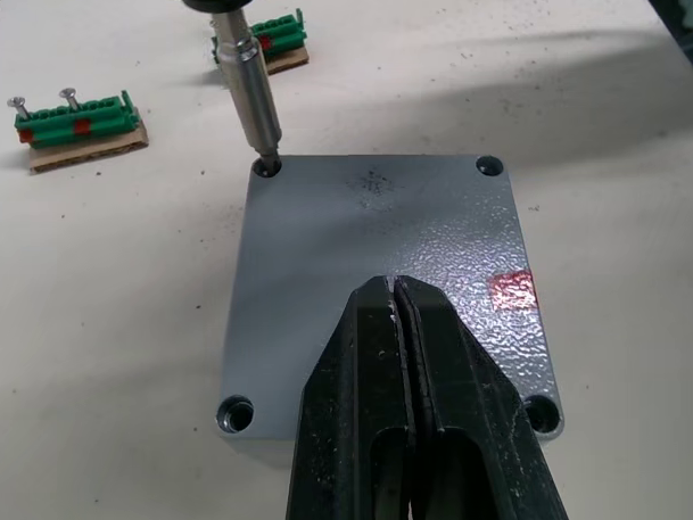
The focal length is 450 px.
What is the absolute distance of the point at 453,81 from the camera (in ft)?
0.741

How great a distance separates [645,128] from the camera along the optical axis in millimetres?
207

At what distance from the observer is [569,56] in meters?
0.235

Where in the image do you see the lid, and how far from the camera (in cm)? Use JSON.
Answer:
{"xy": [365, 239], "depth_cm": 11.2}

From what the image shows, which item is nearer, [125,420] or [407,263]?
[407,263]

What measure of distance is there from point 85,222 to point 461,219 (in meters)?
0.155

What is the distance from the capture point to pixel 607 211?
0.601ft

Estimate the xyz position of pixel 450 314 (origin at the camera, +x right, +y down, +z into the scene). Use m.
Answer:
(0.019, 0.010, 0.081)

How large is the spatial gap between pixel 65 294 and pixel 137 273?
0.027 meters

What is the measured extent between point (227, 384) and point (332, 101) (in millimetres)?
163

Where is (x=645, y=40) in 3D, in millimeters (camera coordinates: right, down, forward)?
(165, -121, 241)

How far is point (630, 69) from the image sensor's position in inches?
9.02

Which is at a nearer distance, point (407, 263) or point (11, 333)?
point (407, 263)

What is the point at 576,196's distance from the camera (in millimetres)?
187

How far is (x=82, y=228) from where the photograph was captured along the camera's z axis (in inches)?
7.23

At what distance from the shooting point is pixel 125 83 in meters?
0.228

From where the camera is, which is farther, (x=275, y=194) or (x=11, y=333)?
(x=11, y=333)

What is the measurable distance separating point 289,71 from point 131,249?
0.121 metres
